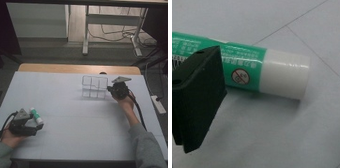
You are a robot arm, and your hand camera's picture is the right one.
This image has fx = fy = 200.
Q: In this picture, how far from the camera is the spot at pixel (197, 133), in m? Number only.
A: 0.082
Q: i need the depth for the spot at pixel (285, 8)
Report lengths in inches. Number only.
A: 6.2
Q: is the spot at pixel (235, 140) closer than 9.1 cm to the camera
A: no
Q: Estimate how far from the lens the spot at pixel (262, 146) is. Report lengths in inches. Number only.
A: 4.5
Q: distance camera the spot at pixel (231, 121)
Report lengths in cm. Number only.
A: 12.2
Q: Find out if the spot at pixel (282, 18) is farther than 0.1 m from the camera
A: yes
